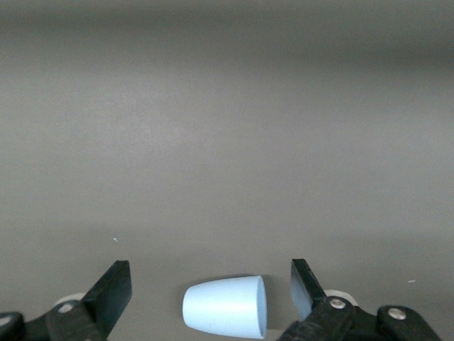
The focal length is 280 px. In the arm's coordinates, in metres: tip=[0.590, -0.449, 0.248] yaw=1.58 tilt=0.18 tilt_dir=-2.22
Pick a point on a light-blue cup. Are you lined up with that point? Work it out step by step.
Light-blue cup: pixel (225, 305)
Where the gripper would land: (246, 217)
Offset right in the picture ≈ -0.025 m
Offset up in the picture ≈ -0.105 m
Picture right, in the arm's axes = (cos(yaw), sin(yaw)) = (cos(1.58), sin(1.58)) = (-0.009, 1.000)
Picture up, in the arm's axes = (-sin(yaw), cos(yaw)) = (-1.000, -0.009)
Move = offset right × picture right + offset up × picture up = -0.025 × (-0.009, 1.000) + (-0.105) × (-1.000, -0.009) = (0.105, -0.024) m
Goal = tip + move = (0.590, -0.449) + (0.105, -0.024) = (0.695, -0.473) m
Distance to move = √(0.105² + (-0.024)²) = 0.108 m
Lined up (within 0.02 m)? 0.108 ≥ 0.02, so no
